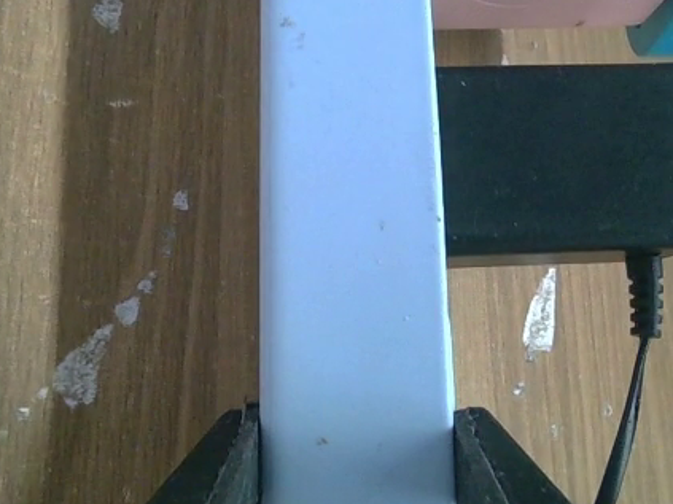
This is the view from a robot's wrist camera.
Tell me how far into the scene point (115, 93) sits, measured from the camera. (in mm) That's 116 mm.
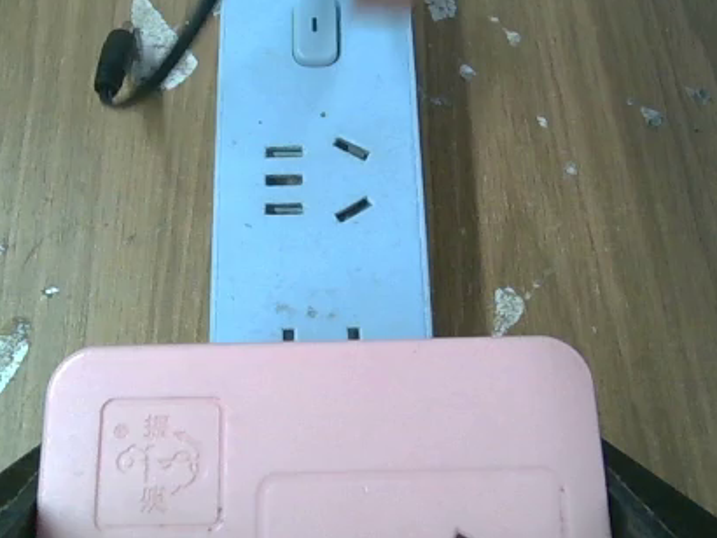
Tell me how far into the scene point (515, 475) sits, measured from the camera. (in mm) That's 72 mm.
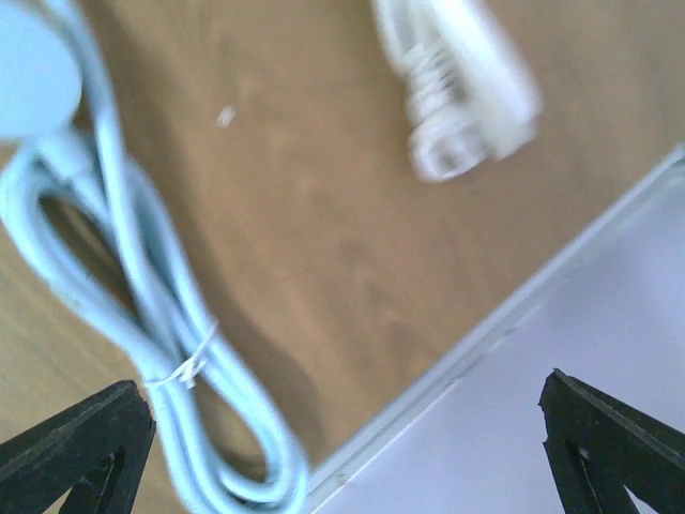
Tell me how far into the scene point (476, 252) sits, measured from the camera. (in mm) That's 222 mm.
